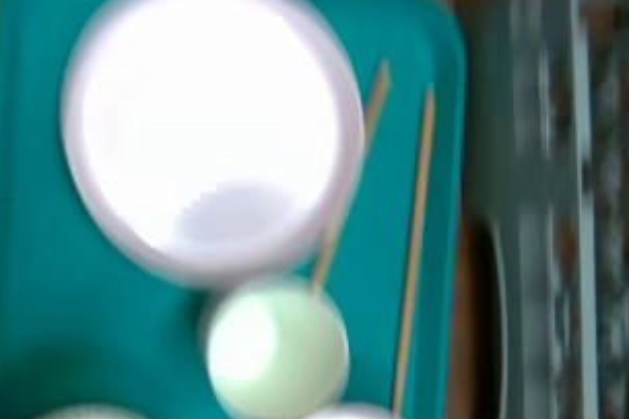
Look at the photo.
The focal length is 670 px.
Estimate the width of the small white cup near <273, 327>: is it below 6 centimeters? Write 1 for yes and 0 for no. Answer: 0
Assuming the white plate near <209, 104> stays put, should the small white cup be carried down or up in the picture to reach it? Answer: up
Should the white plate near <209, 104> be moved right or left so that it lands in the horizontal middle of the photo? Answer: right
